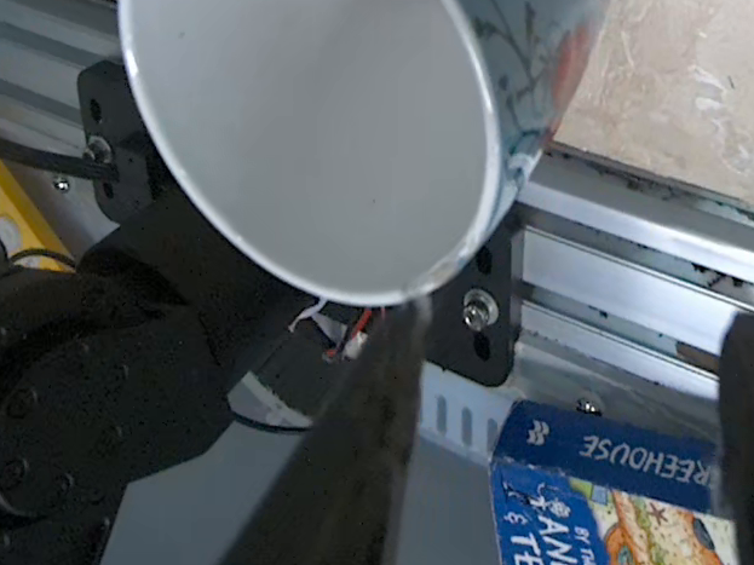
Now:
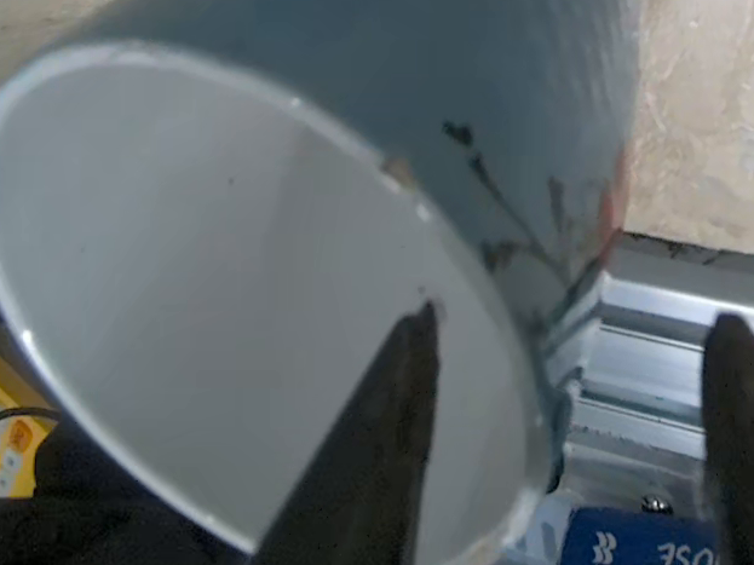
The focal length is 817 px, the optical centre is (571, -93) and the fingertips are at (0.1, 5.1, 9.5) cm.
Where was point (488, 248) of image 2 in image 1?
[478, 23]
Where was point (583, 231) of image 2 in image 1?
[545, 49]
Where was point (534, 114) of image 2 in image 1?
out of view
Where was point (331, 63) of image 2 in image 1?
out of view
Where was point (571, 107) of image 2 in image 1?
out of view
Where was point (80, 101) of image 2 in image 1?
out of view
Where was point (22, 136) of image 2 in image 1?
out of view
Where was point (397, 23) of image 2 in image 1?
out of view
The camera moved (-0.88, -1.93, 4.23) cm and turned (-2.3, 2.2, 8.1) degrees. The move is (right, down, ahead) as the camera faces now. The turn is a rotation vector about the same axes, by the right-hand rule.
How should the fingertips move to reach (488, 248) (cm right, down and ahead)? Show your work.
Match in image 1: (478, 23)
Lens distortion: small
Without the rotation = (478, 23) rotated by (2.3, -2.2, -8.1) degrees = (462, 4)
Shift in y = 4 − 248 = -244 px
Pixels from centre = 4 − (-93) = 97 px
Depth = (focal length × move down − pixels from centre × move ahead) / shift = (817 × (-1.93) − 97 × 4.23) / (-244) = (-1576.81 − 410.31) / (-244) = -1987.12 / (-244) = 8.1 cm
Right of the camera ≈ -0.8 cm
Down from the camera ≈ 3.2 cm
Offset = (right, down, depth) − fingertips = (-0.8, 3.2, 8.1) − (0.1, 5.1, 9.5) = (-0.9, -1.9, -1.4) cm
Between the fingers? no
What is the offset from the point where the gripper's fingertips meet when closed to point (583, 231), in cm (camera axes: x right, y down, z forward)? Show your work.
Match in image 1: (545, 49)
Lens distortion: small
Without the rotation = (545, 49) rotated by (2.3, -2.2, -8.1) degrees = (532, 20)
Shift in y = 20 − 231 = -211 px
Pixels from centre = 20 − (-93) = 113 px
Depth = (focal length × move down − pixels from centre × move ahead) / shift = (817 × (-1.93) − 113 × 4.23) / (-211) = (-1576.81 − 477.99) / (-211) = -2054.8 / (-211) = 9.7 cm
Right of the camera ≈ 0.1 cm
Down from the camera ≈ 3.6 cm
Offset = (right, down, depth) − fingertips = (0.1, 3.6, 9.7) − (0.1, 5.1, 9.5) = (0.0, -1.5, 0.2) cm
Between the fingers? maybe
